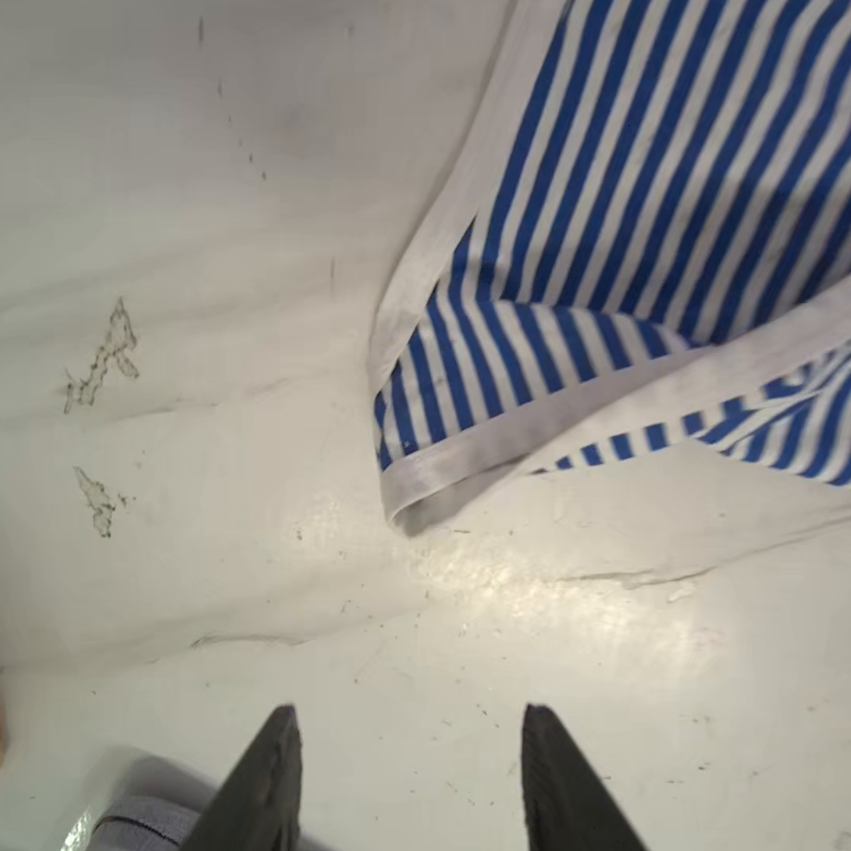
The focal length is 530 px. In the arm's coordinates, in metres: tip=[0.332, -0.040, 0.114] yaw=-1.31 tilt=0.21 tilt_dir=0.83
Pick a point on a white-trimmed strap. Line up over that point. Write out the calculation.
White-trimmed strap: pixel (490, 457)
Going straight down, the gripper lands at: (443, 509)
Error right in the picture ≈ 0.016 m
Error up in the picture ≈ 0.020 m
Picture right, in the arm's axes = (cos(yaw), sin(yaw)) = (cos(-1.31), sin(-1.31)) = (0.258, -0.966)
Picture up, in the arm's axes = (-sin(yaw), cos(yaw)) = (0.966, 0.258)
Move = error right · picture right + error up · picture up = 0.016 · (0.258, -0.966) + 0.020 · (0.966, 0.258) = (0.023, -0.010) m
New position = tip + move = (0.332, -0.040) + (0.023, -0.010) = (0.355, -0.050) m
Distance to move = √(0.023² + (-0.010)²) = 0.025 m
Lined up to begin with (within 0.02 m)? 0.025 ≥ 0.02, so no
